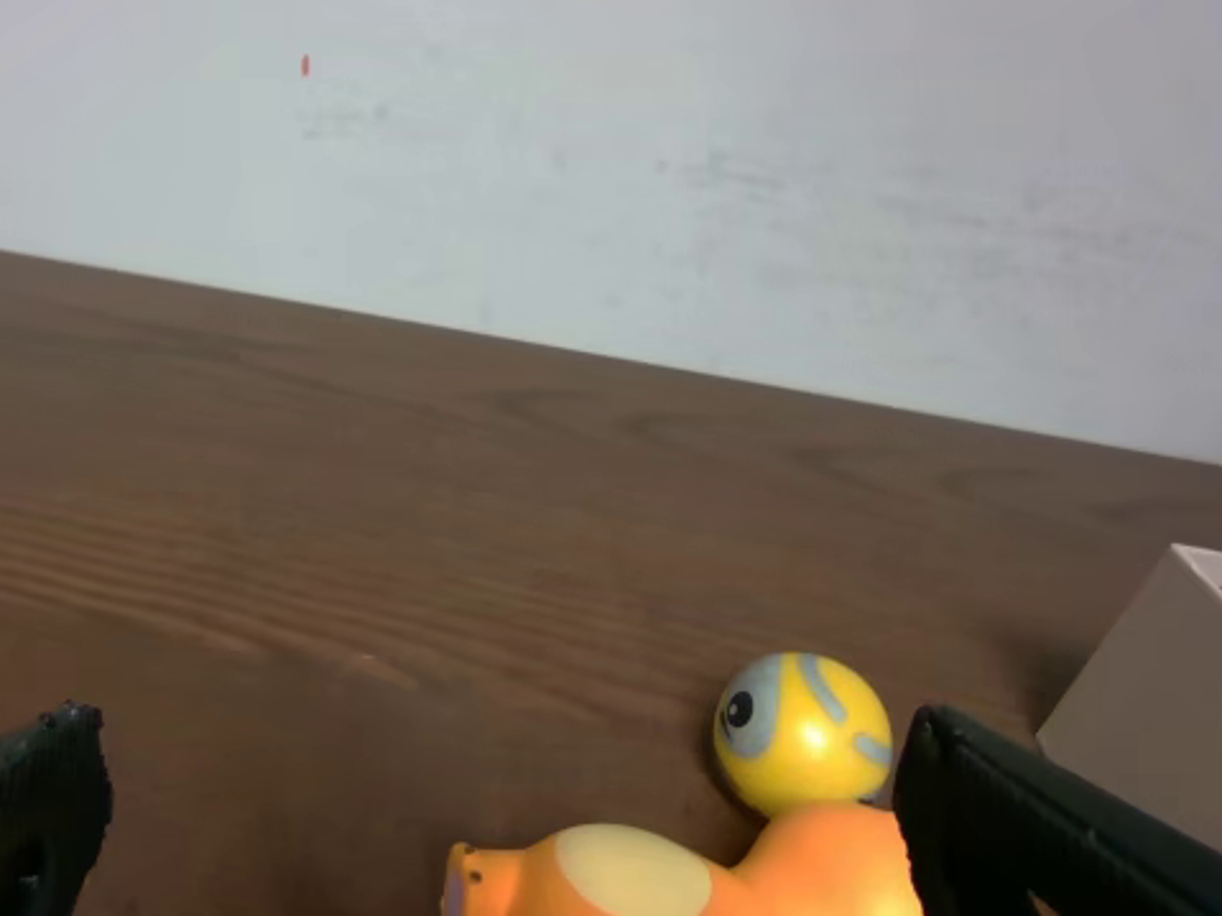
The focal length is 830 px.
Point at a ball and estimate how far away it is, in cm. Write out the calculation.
Location: (799, 723)
Opposite edges: (715, 745), (886, 715)
Apparent size = √((886 - 715)² + (745 - 715)²) = 174 px
Physical size ≈ 5.6 cm
Distance = focal length × physical size / apparent size = 830 × 5.6 / 174 = 26.7 cm
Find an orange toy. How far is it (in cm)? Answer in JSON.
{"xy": [827, 866], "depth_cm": 21.3}
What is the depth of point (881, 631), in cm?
38.9
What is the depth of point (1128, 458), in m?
0.58
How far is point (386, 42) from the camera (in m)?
0.53
